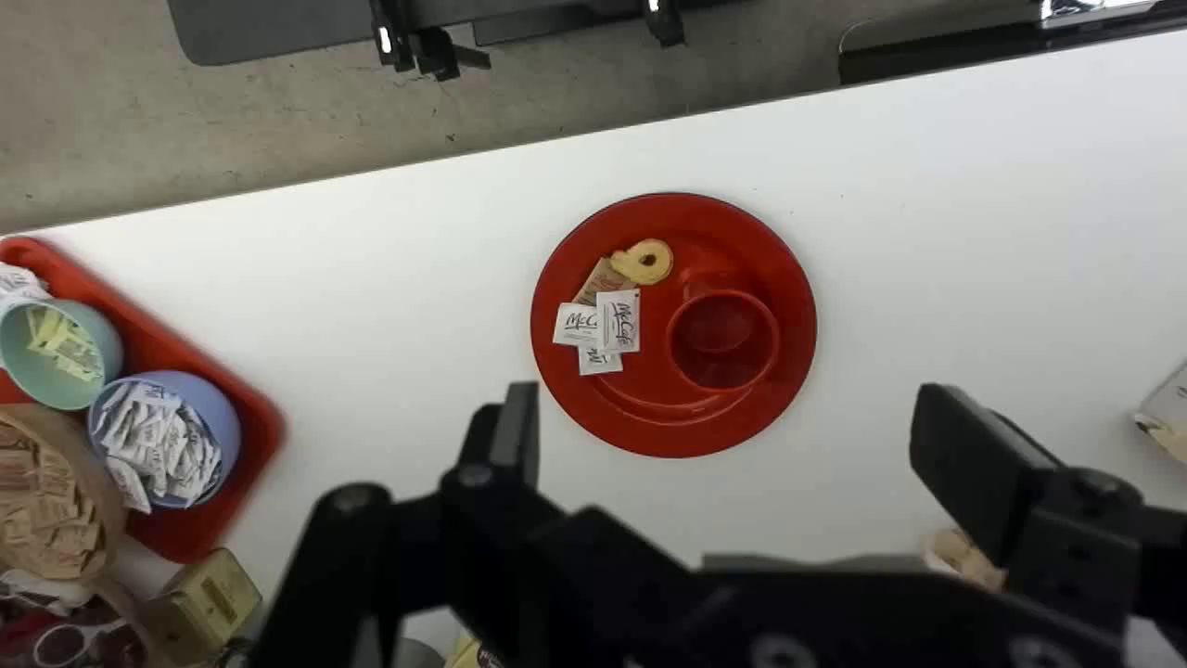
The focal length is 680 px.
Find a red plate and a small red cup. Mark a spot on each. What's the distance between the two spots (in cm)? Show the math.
Red plate: pixel (672, 440), depth ≈ 66.8 cm
Small red cup: pixel (723, 340), depth ≈ 62.9 cm
Difference in the image plane ≈ 10.7 cm
Depth difference = 66.8 - 62.9 = 3.9 cm
Total distance = sqrt(difference in the image plane^2 + depth difference^2) = sqrt(10.7^2 + 3.9^2) = 11.4 cm
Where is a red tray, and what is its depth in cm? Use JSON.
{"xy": [251, 428], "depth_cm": 73.9}
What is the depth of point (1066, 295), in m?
0.579
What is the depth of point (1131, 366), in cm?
59.0
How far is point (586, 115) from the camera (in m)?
1.452
